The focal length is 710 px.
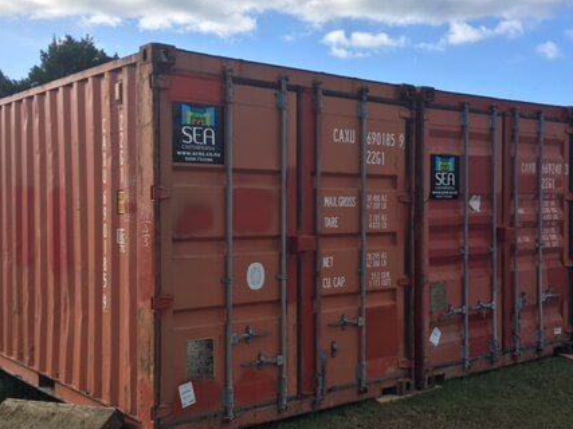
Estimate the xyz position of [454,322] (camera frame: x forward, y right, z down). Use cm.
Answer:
(723, 173, 111)

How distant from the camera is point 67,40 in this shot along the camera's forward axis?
35.5 meters

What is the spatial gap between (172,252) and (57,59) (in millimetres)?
32010

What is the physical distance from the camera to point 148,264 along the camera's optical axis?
521cm

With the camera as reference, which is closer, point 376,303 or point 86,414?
point 86,414

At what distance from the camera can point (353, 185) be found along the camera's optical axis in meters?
6.38

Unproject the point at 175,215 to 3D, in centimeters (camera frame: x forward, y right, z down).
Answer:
(528, -82, 1)

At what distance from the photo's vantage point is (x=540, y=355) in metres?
8.07

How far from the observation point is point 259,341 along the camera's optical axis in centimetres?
575

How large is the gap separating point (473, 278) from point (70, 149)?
4190mm

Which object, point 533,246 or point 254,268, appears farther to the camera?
point 533,246

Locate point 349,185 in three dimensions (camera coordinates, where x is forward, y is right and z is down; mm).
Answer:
(6348, 565, -258)

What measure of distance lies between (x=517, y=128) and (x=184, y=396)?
4764 millimetres

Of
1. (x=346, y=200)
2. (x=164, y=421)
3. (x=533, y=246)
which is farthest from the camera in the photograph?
(x=533, y=246)

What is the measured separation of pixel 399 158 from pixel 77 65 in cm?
3063

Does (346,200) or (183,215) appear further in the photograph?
(346,200)

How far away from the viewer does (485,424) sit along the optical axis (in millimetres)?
5924

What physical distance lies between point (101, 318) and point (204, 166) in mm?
1549

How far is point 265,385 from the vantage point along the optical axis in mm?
5777

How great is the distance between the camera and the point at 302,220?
6.00 metres

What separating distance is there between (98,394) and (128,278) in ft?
3.71

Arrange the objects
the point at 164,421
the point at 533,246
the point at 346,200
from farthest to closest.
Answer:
the point at 533,246 → the point at 346,200 → the point at 164,421

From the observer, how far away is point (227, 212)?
217 inches
